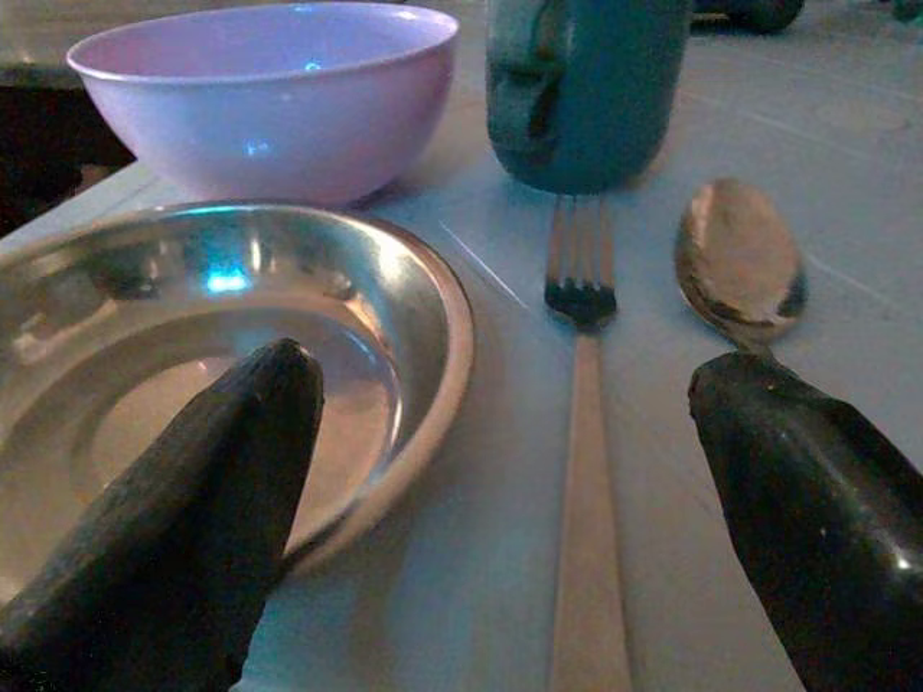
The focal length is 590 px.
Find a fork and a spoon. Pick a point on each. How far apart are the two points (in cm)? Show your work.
Fork: pixel (592, 655), depth ≈ 9.7 cm
Spoon: pixel (739, 260), depth ≈ 17.0 cm
Offset across the image ≈ 9.6 cm
Depth offset = 17.0 - 9.7 = 7.3 cm
Total distance = √(offset across the image² + depth offset²) = √(9.6² + 7.3²) = 12.1 cm
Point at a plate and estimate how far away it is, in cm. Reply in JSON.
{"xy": [126, 313], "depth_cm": 16.9}
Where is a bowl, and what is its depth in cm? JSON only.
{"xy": [312, 101], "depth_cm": 17.2}
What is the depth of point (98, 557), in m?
0.05
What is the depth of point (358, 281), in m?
0.17
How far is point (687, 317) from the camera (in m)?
0.17
